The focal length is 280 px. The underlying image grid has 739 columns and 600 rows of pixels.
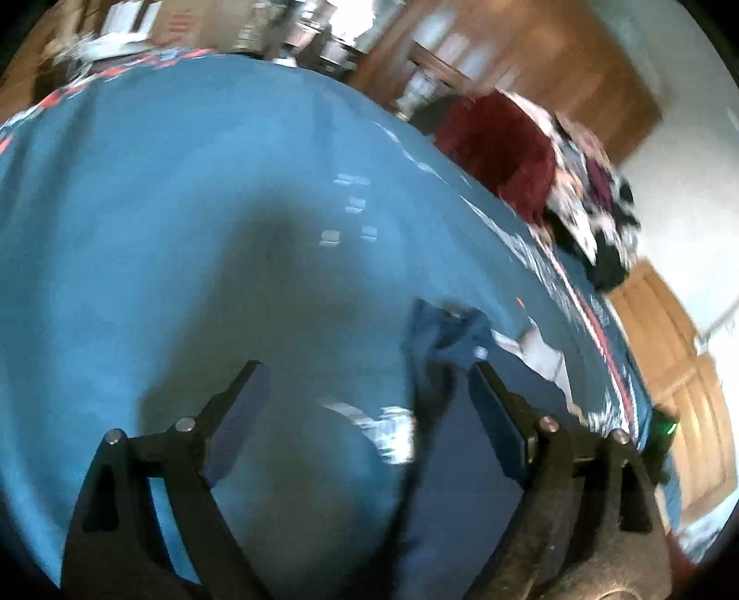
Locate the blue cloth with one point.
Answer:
(185,222)

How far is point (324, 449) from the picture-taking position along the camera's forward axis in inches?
4.74

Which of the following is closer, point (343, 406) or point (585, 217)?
point (343, 406)

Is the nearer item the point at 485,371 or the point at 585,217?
the point at 485,371

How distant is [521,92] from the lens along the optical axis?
128.9cm

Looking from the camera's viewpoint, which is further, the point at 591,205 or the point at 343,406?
the point at 591,205

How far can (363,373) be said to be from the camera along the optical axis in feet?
0.530

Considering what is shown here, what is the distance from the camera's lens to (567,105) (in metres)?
1.254

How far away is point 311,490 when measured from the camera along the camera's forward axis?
0.104 meters

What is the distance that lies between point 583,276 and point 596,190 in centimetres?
63.4

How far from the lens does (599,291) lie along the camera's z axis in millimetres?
1143

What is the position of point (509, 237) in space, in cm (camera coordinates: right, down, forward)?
(35.2, -14.2, 63.5)

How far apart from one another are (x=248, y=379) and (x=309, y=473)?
0.058 meters

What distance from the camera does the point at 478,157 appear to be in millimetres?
1153

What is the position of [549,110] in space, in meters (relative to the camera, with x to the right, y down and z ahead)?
(1.227, -1.240, 1.319)

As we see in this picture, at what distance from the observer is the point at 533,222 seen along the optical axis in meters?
1.231

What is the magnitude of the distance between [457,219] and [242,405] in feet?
1.424

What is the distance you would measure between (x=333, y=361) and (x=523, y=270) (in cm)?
50.3
